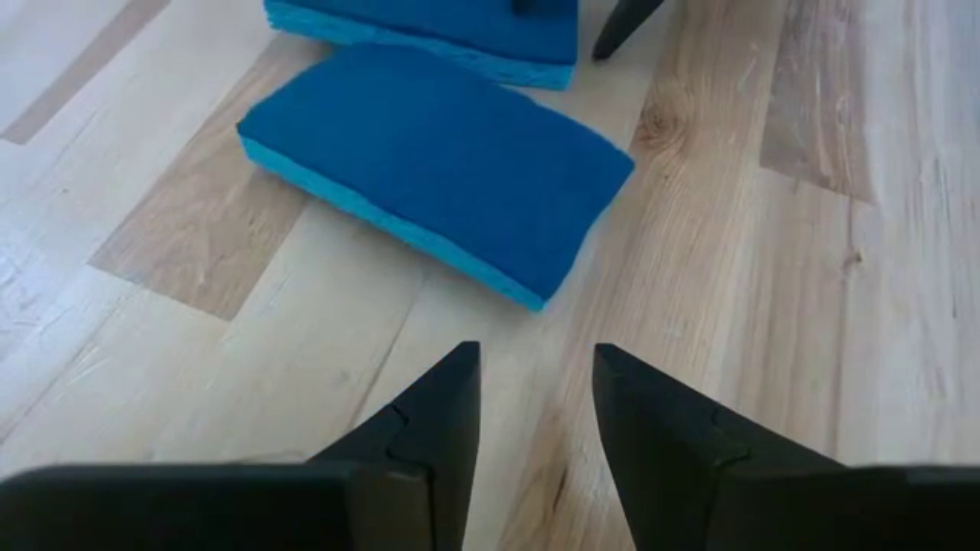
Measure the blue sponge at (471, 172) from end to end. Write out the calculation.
Actual span ≈ 9.7 cm
Edges: (293, 79), (585, 232)
Span in the image = sqrt((585 - 293)^2 + (232 - 79)^2) = 330 px
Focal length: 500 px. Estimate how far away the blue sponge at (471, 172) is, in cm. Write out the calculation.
Depth = focal length * actual span / span in the image = 500 * 9.7 / 330 = 14.7 cm
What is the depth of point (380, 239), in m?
0.148
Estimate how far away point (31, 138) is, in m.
0.155
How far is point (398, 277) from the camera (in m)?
0.143
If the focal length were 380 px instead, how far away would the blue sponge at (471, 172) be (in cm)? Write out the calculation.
Depth = focal length * actual span / span in the image = 380 * 9.7 / 330 = 11.2 cm
